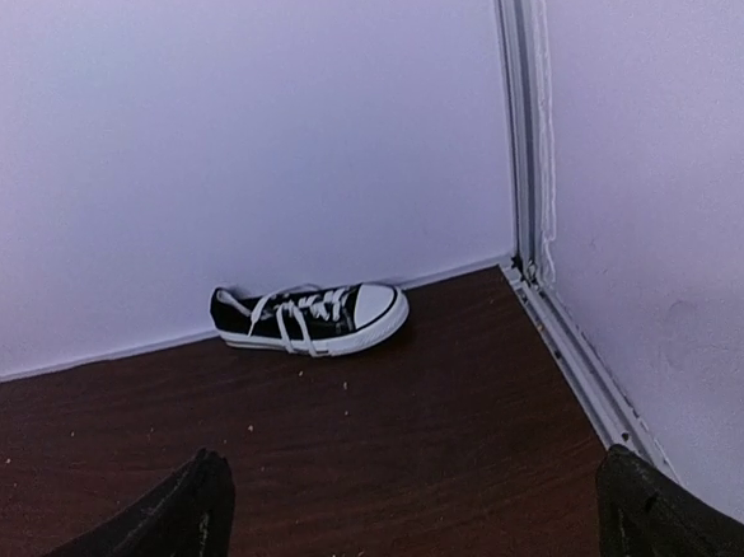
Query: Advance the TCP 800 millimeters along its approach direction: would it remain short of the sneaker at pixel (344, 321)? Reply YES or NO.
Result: NO.
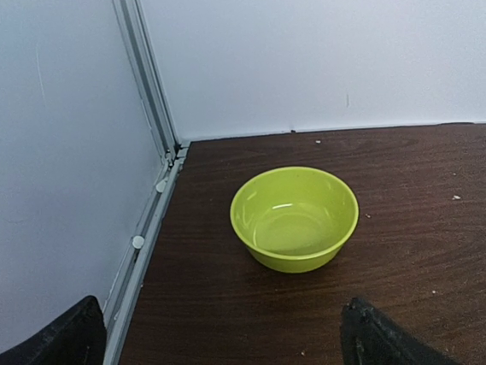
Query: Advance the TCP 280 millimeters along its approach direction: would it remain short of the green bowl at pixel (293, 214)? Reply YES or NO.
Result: NO.
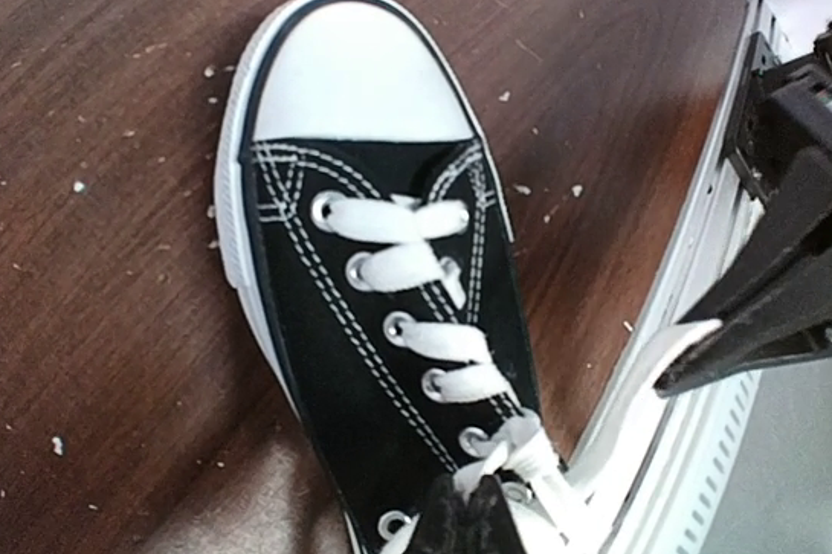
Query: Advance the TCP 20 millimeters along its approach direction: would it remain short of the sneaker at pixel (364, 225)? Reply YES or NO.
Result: YES.
